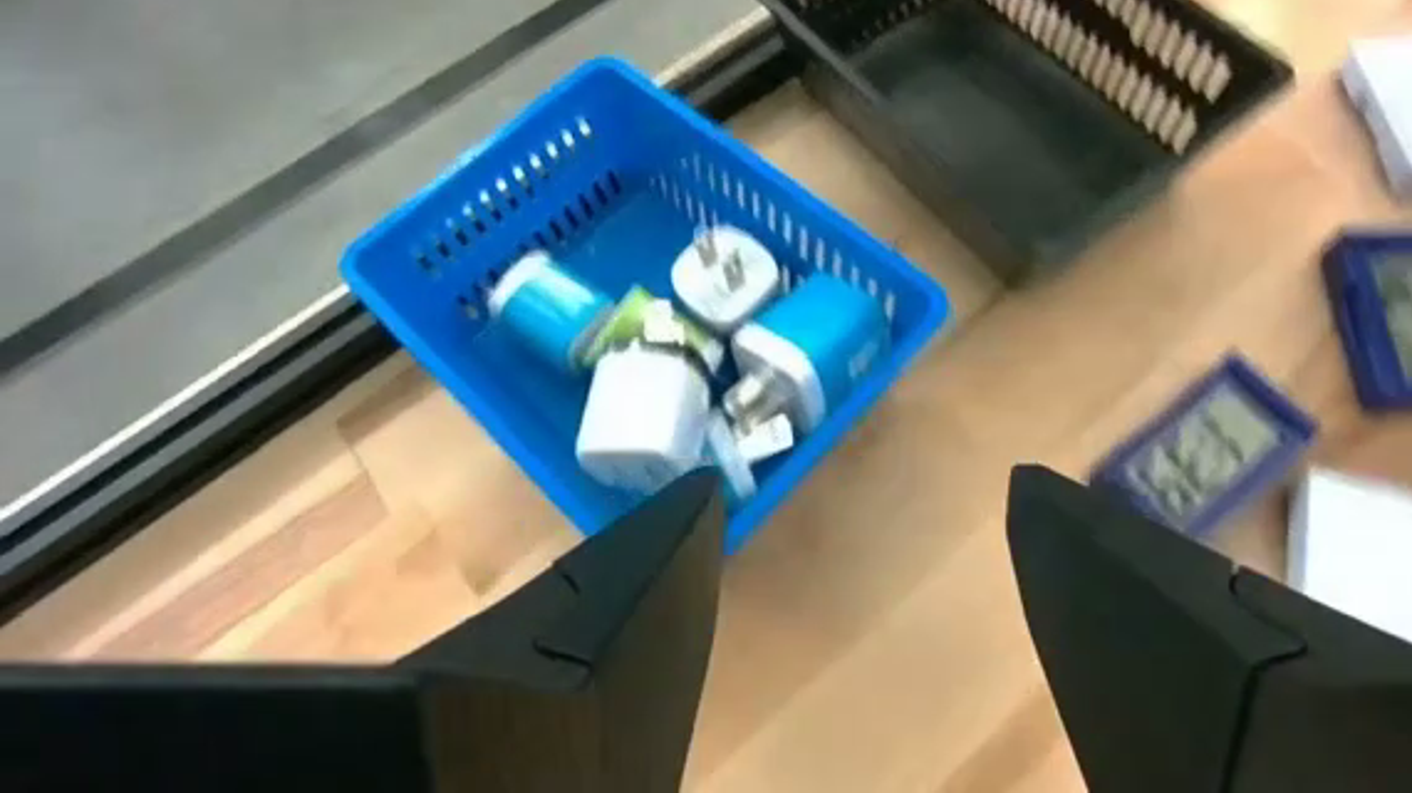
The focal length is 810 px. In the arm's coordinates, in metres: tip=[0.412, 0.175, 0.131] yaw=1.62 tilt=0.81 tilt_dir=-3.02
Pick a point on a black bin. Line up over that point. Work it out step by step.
Black bin: pixel (1016, 60)
Where the gripper would land: (872, 633)
Gap right in the image ≈ 0.067 m
Gap up in the image ≈ 0.219 m
Image right, in the arm's axes = (cos(yaw), sin(yaw)) = (cos(1.62), sin(1.62)) = (-0.049, 0.999)
Image up, in the arm's axes = (-sin(yaw), cos(yaw)) = (-0.999, -0.049)
Move = gap right × image right + gap up × image up = 0.067 × (-0.049, 0.999) + 0.219 × (-0.999, -0.049) = (-0.222, 0.056) m
Target = tip + move = (0.412, 0.175) + (-0.222, 0.056) = (0.190, 0.231) m
Length of the move = √((-0.222)² + 0.056²) = 0.229 m
Lined up before moving (within 0.02 m)? 0.229 ≥ 0.02, so no
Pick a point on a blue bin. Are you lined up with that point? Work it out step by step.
Blue bin: pixel (459, 311)
Where the gripper would land: (872, 633)
Gap right in the image ≈ -0.137 m
Gap up in the image ≈ 0.104 m
Image right, in the arm's axes = (cos(yaw), sin(yaw)) = (cos(1.62), sin(1.62)) = (-0.049, 0.999)
Image up, in the arm's axes = (-sin(yaw), cos(yaw)) = (-0.999, -0.049)
Move = gap right × image right + gap up × image up = -0.137 × (-0.049, 0.999) + 0.104 × (-0.999, -0.049) = (-0.097, -0.142) m
Target = tip + move = (0.412, 0.175) + (-0.097, -0.142) = (0.315, 0.033) m
Length of the move = √((-0.097)² + (-0.142)²) = 0.172 m
Lined up (within 0.02 m)? 0.172 ≥ 0.02, so no
